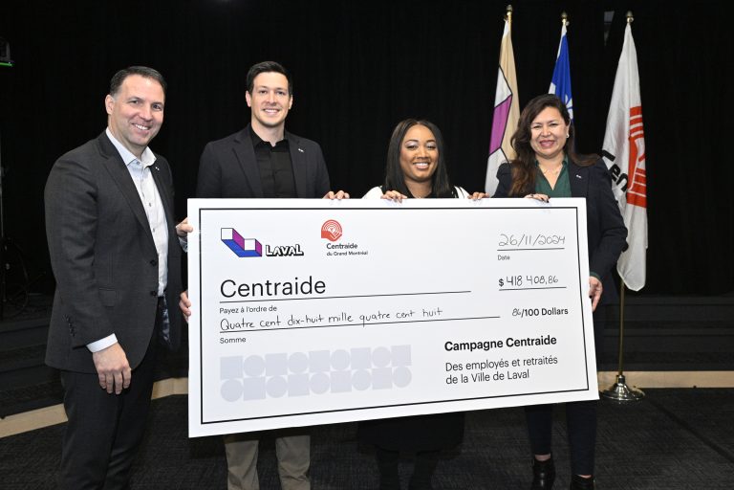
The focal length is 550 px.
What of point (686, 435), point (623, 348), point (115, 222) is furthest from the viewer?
point (623, 348)

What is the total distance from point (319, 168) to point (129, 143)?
800 mm

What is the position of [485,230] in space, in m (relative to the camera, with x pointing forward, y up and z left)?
(2.10, 0.06, -0.45)

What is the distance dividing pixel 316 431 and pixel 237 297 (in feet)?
6.16

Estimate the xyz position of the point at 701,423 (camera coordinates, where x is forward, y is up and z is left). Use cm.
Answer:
(357, -116, -217)

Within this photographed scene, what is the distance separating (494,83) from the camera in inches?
215

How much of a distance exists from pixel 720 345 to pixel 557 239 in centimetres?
373

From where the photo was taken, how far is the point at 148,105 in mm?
1828

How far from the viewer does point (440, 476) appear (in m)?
2.86

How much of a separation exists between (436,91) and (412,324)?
3.87 metres

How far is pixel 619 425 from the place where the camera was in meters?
3.53

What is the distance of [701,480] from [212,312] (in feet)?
8.45

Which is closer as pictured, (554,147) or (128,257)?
(128,257)

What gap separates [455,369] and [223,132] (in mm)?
4003

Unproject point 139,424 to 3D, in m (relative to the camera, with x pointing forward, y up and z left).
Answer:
(1.97, -0.64, 0.82)

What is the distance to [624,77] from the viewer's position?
438 centimetres

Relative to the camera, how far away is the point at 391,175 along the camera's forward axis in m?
2.25

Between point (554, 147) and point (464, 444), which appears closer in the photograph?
point (554, 147)

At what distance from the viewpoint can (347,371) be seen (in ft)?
6.40

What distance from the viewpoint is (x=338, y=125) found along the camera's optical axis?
212 inches

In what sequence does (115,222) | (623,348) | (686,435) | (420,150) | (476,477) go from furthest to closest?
(623,348) > (686,435) > (476,477) > (420,150) > (115,222)

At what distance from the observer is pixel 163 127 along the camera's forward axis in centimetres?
525
